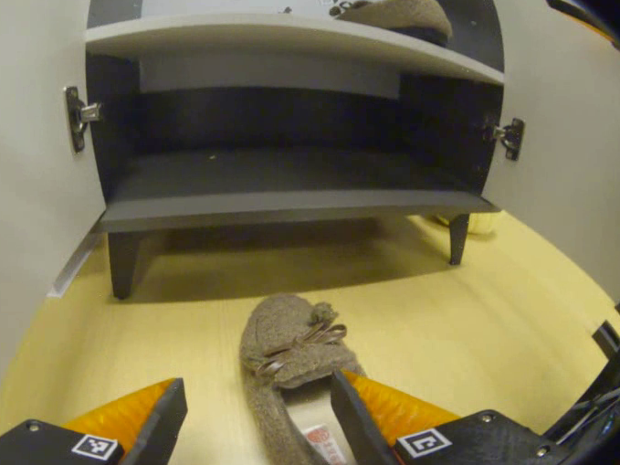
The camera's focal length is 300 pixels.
Give me the range from the camera to the surface at column 419, row 184. Measure in cm. Leave out the unit.
Answer: 29.0
Could you estimate how far the surface at column 93, row 228 is from the camera, in cm? Leave out the unit.
Answer: 17.3
Find the depth of the surface at column 479, row 122. Measure in cm. Leave out the unit.
Answer: 27.4
Where along the depth axis is the surface at column 171, row 431, counting from the camera, in cm? Leave out the unit.
Answer: 9.0
quick check: the surface at column 421, row 208 or the surface at column 148, row 393 closer to cam?
Answer: surface at column 148, row 393
From the camera, how far is the surface at column 442, row 73, in cm? Leave out the unit.
Answer: 27.4
